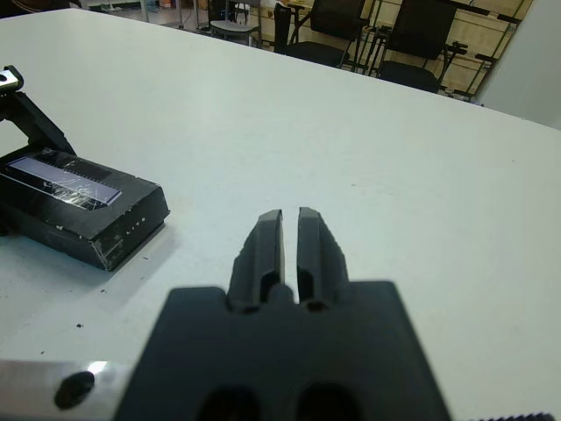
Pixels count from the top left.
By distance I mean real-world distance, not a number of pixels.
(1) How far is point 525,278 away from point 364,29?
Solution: 269.9cm
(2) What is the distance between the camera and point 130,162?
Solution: 22.8cm
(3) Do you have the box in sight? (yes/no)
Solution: yes
